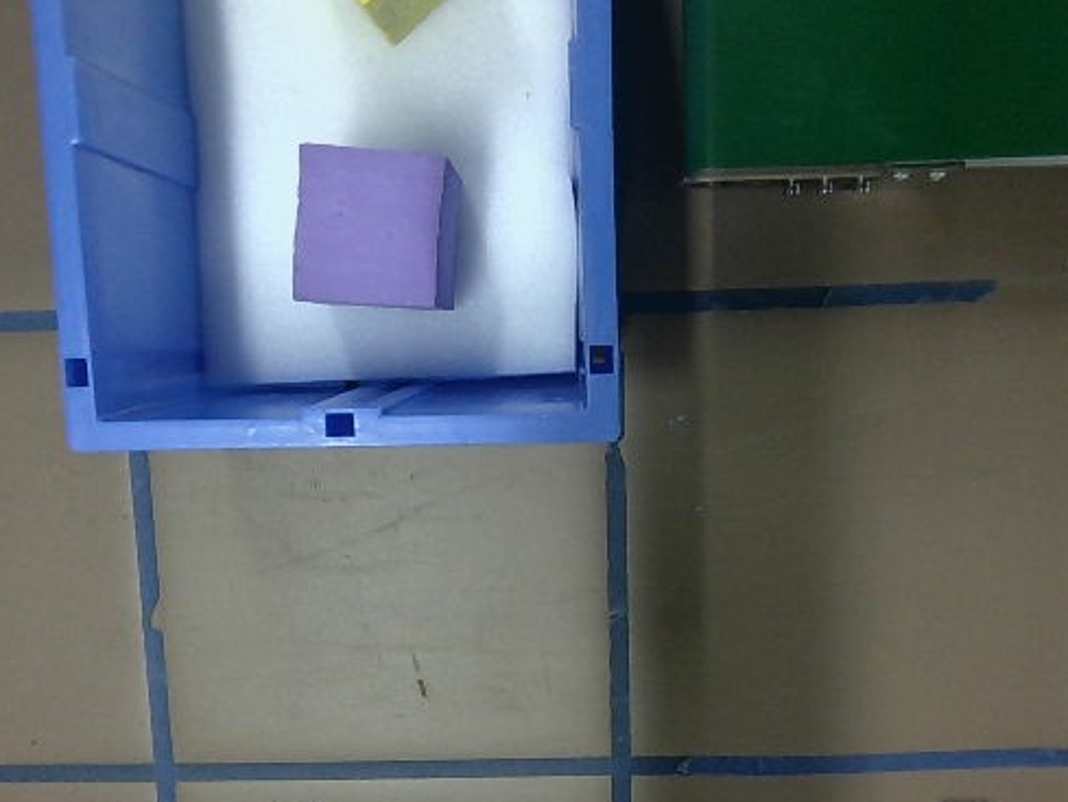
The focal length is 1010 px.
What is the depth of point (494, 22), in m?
0.45
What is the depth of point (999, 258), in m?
0.48
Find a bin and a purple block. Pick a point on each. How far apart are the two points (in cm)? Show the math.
Bin: at (119, 160), depth ≈ 39.4 cm
Purple block: at (376, 226), depth ≈ 40.9 cm
Offset across the image ≈ 10.1 cm
Depth offset = 40.9 − 39.4 = 1.5 cm
Straight-line distance = √(offset across the image² + depth offset²) = √(10.1² + 1.5²) = 10.2 cm
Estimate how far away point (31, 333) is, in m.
0.51
